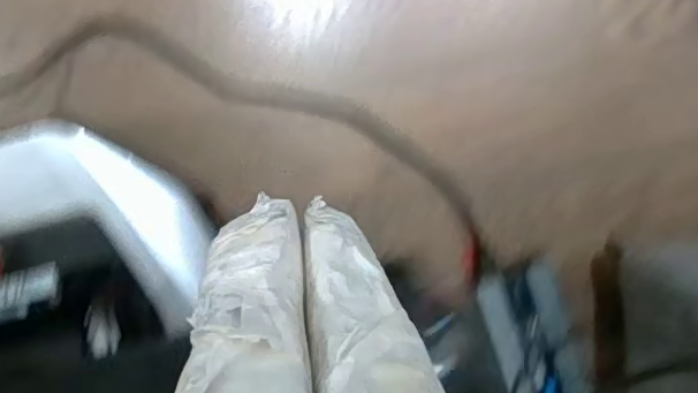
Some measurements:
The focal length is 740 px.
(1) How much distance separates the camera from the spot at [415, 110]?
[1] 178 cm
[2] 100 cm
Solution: 2
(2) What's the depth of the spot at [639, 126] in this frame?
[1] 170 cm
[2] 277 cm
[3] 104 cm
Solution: 3
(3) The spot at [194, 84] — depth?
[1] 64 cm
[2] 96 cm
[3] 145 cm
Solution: 2
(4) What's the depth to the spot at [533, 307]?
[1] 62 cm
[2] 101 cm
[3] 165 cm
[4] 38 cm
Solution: 2
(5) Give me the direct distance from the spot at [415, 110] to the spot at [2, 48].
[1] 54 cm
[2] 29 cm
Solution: 1
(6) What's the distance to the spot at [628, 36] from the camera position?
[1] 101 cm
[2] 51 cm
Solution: 1
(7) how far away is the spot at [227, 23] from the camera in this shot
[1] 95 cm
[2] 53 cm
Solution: 1
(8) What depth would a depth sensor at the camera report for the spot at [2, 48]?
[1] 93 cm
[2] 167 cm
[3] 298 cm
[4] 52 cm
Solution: 1
